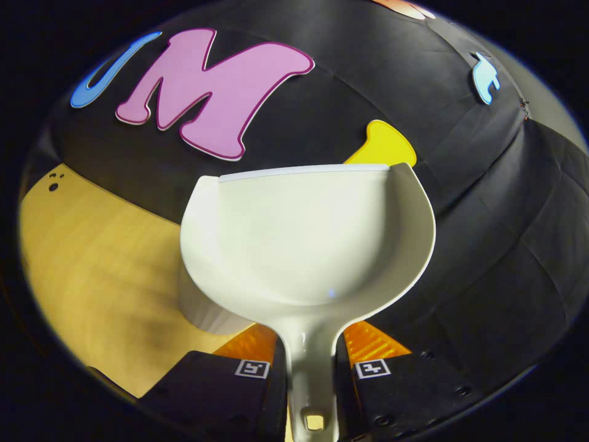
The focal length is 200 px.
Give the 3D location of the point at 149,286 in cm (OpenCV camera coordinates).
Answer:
(-31.4, 15.2, 31.1)

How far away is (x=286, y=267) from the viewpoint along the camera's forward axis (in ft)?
0.499

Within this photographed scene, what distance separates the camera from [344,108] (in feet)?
1.088

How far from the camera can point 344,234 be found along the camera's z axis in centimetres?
15.4

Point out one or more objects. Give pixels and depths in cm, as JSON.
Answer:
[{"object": "dustpan", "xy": [304, 239], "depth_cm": 15.9}]

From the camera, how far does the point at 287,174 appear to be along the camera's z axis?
0.608 ft

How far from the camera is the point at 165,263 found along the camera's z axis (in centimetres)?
38.3

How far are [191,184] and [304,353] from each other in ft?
1.482

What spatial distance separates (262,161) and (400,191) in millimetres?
318

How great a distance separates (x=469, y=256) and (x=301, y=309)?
707 millimetres

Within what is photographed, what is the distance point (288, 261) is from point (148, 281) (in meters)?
0.371

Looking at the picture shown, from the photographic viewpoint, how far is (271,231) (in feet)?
0.547

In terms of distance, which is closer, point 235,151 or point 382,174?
point 382,174

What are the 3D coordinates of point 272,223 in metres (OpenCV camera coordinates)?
(-0.019, 0.003, 0.169)

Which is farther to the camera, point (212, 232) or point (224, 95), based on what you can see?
point (224, 95)

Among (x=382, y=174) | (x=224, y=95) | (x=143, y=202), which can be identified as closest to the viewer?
(x=382, y=174)

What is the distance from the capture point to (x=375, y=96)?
1.023ft

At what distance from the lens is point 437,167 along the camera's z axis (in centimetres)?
42.0
